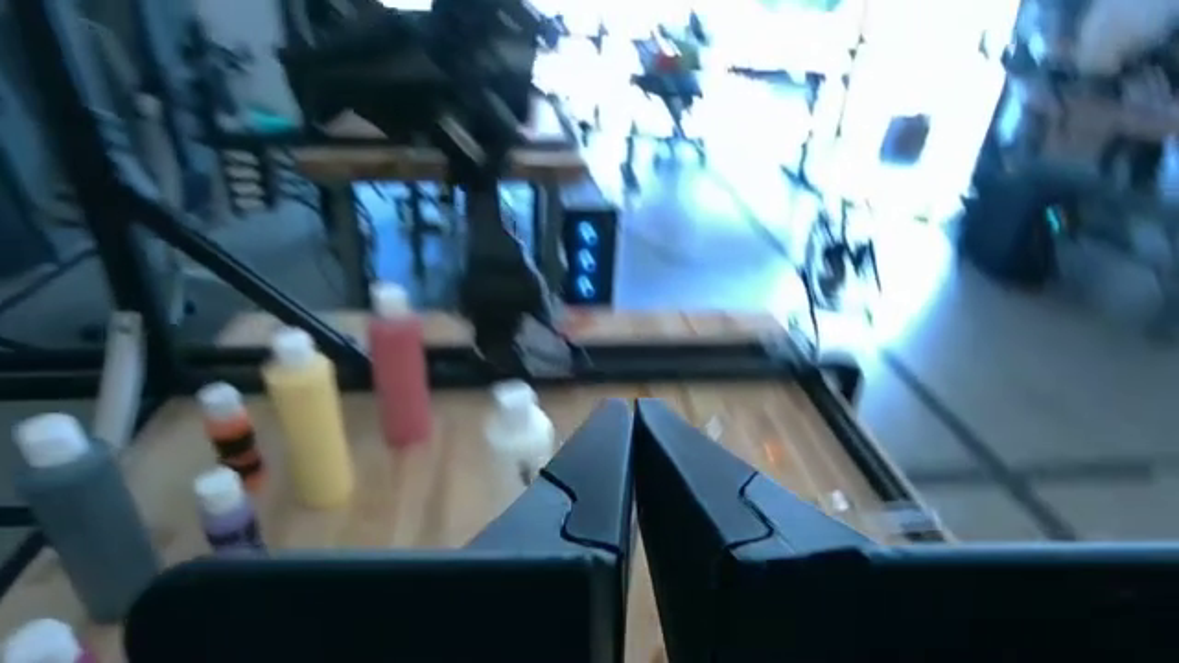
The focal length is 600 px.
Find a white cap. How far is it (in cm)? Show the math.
Position in the image: (50, 435)
Edges: (43, 415), (59, 464)
Size in the image = √((59 − 43)² + (464 − 415)²) = 52 px
Actual size ≈ 3.2 cm
Distance from the camera = focal length × actual size / size in the image = 600 × 3.2 / 52 = 36.9 cm
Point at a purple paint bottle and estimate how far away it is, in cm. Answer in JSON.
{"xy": [227, 509], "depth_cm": 41.8}
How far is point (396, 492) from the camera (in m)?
0.547
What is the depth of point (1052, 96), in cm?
313.6
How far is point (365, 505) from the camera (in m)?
0.532
